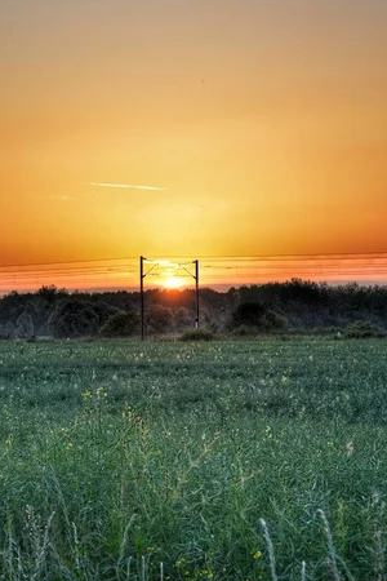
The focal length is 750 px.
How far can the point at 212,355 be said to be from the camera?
78.0 feet

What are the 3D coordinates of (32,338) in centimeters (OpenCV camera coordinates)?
(-890, 269, 4118)

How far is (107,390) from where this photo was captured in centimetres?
1479

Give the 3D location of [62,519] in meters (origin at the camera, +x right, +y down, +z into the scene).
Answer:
(-1.00, 1.74, 5.64)

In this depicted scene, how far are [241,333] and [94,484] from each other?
36.9 m

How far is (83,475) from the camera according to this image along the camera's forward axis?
6243 mm

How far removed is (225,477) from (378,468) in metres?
1.47

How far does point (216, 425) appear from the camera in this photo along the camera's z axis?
9998 mm

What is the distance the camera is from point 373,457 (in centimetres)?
685

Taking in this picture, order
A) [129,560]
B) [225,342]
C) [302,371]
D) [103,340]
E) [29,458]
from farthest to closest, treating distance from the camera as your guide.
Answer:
[103,340] > [225,342] > [302,371] > [29,458] > [129,560]

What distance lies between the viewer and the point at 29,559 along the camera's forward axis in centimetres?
480

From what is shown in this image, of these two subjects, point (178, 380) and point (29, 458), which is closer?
point (29, 458)

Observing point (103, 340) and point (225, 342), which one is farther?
point (103, 340)

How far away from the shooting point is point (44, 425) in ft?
33.6

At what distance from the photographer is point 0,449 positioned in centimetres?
800

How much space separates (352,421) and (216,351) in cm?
1418

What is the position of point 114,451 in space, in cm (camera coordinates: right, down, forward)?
(-72, 145, 673)

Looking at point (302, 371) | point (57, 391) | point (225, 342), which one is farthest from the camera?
point (225, 342)

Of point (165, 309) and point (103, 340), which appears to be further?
point (165, 309)

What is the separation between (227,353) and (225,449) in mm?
18384

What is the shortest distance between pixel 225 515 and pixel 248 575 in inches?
28.5

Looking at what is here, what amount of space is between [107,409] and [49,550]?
24.9 feet

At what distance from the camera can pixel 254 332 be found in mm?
43432
